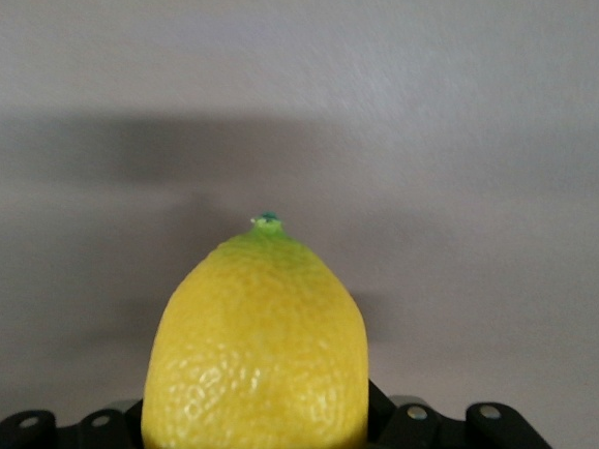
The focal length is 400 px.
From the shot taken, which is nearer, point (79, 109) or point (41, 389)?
point (79, 109)

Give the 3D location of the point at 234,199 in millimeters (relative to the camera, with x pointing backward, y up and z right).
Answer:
(-185, 12, -30)

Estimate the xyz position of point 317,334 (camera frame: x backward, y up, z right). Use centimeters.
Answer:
(-9.4, -2.6, 0.4)

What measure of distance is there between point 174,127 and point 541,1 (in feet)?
0.543

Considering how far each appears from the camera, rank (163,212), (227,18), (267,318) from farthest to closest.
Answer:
(163,212), (227,18), (267,318)

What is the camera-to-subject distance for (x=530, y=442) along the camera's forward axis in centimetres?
9.2

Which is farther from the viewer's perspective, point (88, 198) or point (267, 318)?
point (88, 198)

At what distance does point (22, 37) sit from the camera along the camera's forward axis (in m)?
0.166

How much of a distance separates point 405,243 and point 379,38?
0.304ft

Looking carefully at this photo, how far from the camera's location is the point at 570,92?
17.6cm

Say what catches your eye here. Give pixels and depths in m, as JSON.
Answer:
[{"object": "pebbly yellow lemon", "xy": [255, 351], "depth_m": 0.088}]

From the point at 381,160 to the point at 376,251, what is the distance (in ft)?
0.143

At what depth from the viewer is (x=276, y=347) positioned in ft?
0.291

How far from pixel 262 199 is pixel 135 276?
7.3cm

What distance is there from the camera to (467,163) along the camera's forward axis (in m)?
0.183

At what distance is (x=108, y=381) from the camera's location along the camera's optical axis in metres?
0.208

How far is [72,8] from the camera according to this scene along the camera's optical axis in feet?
0.536

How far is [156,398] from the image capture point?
93 millimetres
